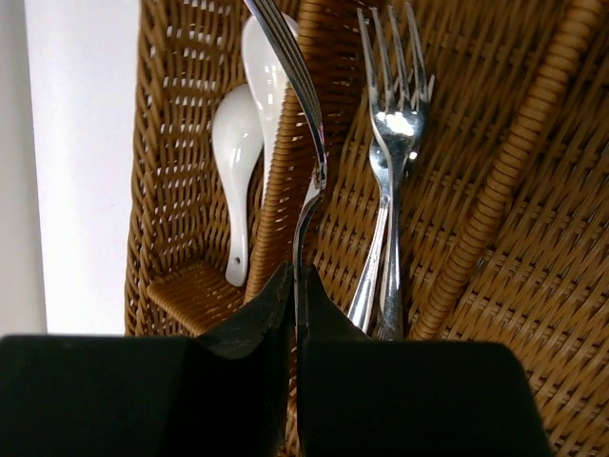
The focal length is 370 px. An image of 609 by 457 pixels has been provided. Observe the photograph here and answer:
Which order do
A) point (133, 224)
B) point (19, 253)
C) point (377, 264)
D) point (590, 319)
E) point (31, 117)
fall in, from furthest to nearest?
1. point (19, 253)
2. point (31, 117)
3. point (133, 224)
4. point (377, 264)
5. point (590, 319)

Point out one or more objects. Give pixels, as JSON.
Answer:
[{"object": "silver fork", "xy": [315, 120]}]

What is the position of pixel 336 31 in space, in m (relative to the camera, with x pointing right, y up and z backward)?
(0.010, 0.081, -0.155)

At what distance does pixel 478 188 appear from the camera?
0.17 m

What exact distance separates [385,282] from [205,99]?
15.3 cm

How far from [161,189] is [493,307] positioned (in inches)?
7.87

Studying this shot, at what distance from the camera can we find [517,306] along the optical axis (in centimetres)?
17.5

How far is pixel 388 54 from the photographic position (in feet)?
0.58

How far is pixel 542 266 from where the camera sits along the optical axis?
0.534 ft

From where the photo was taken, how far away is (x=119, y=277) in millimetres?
394

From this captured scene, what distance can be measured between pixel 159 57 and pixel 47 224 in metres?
0.39

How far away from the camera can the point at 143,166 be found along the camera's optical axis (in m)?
0.23

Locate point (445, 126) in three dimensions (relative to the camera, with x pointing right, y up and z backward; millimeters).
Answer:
(62, 47, -174)

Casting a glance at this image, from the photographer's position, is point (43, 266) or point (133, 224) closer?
point (133, 224)

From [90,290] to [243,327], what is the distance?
0.44 meters

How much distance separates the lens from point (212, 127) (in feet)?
0.76

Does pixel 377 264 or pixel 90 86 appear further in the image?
pixel 90 86

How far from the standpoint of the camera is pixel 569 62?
3.97 inches
